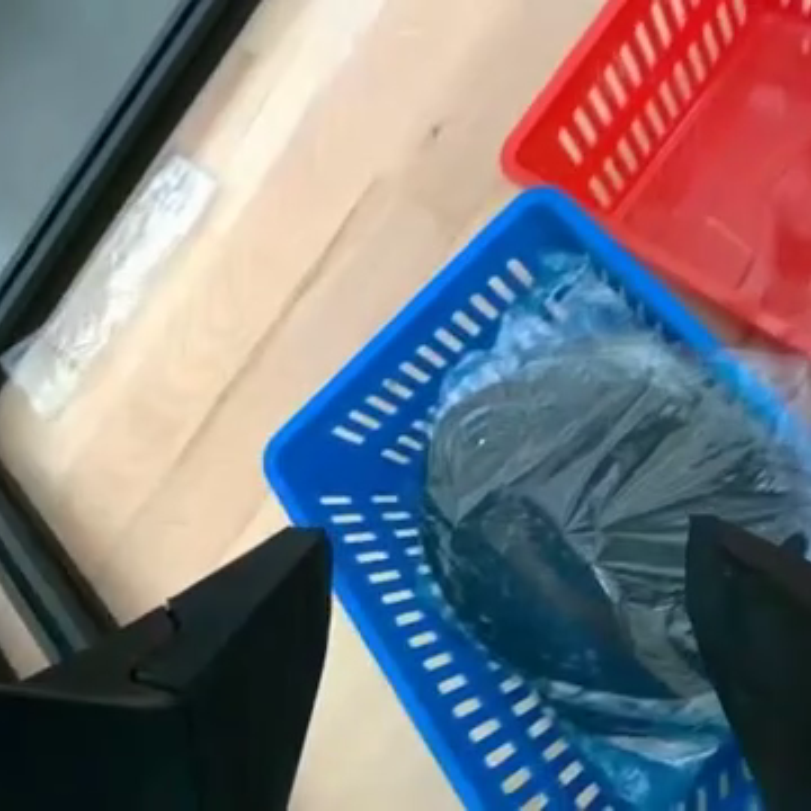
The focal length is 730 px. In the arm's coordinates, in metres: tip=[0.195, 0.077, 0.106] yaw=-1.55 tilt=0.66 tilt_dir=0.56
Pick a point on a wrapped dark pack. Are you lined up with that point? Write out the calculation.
Wrapped dark pack: pixel (580, 508)
Going straight down, the gripper lands at: (585, 547)
Gap right in the picture ~ -0.001 m
Gap up in the picture ~ 0.009 m
Picture right, in the arm's axes = (cos(yaw), sin(yaw)) = (cos(-1.55), sin(-1.55)) = (0.021, -1.000)
Picture up, in the arm's axes = (-sin(yaw), cos(yaw)) = (1.000, 0.021)
Move = gap right * picture right + gap up * picture up = -0.001 * (0.021, -1.000) + 0.009 * (1.000, 0.021) = (0.009, 0.001) m
Goal = tip + move = (0.195, 0.077) + (0.009, 0.001) = (0.204, 0.078) m
Length of the move = sqrt(0.009**2 + 0.001**2) = 0.009 m
Lined up (within 0.02 m)? 0.009 < 0.02, so yes
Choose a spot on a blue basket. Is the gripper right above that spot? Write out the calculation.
Blue basket: pixel (366, 453)
Going straight down, the gripper lands at: (585, 547)
Gap right in the picture ~ -0.064 m
Gap up in the picture ~ 0.027 m
Picture right, in the arm's axes = (cos(yaw), sin(yaw)) = (cos(-1.55), sin(-1.55)) = (0.021, -1.000)
Picture up, in the arm's axes = (-sin(yaw), cos(yaw)) = (1.000, 0.021)
Move = gap right * picture right + gap up * picture up = -0.064 * (0.021, -1.000) + 0.027 * (1.000, 0.021) = (0.026, 0.065) m
Goal = tip + move = (0.195, 0.077) + (0.026, 0.065) = (0.221, 0.142) m
Length of the move = sqrt(0.026**2 + 0.065**2) = 0.070 m
Lined up (within 0.02 m)? 0.070 >= 0.02, so no
